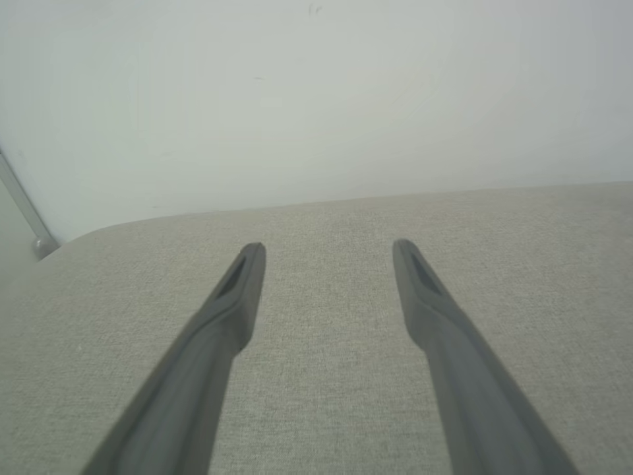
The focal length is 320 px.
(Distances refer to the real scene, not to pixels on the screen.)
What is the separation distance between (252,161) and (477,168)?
449mm

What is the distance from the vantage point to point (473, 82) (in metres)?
0.53

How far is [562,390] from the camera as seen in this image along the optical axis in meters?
0.19

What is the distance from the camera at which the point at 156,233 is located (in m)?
0.46

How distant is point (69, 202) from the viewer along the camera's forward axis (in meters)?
0.74

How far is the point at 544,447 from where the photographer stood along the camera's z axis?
47 mm

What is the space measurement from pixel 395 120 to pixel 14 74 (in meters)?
0.71

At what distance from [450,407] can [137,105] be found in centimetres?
71.3

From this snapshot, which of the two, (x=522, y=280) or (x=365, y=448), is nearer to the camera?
(x=365, y=448)

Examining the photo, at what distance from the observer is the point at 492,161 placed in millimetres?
601

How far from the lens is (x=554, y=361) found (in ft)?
0.66

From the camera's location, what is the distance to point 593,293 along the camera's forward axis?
241 millimetres

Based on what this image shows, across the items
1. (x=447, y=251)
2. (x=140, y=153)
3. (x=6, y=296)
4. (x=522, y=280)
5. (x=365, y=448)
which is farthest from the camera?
(x=140, y=153)

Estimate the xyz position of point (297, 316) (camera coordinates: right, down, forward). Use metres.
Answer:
(-0.015, 0.065, 0.271)

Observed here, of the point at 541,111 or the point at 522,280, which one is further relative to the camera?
the point at 541,111

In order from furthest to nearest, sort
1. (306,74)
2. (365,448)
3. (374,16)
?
(306,74) → (374,16) → (365,448)

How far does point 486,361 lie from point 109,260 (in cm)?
44.7

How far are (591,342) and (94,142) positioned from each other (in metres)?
0.82

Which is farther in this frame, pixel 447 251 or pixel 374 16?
pixel 374 16

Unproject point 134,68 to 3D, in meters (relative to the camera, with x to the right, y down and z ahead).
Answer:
(-0.322, -0.299, 0.577)

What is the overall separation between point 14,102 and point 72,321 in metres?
0.59

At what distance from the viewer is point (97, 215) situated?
0.76 m

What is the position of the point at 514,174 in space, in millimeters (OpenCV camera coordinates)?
(403, -128, 610)
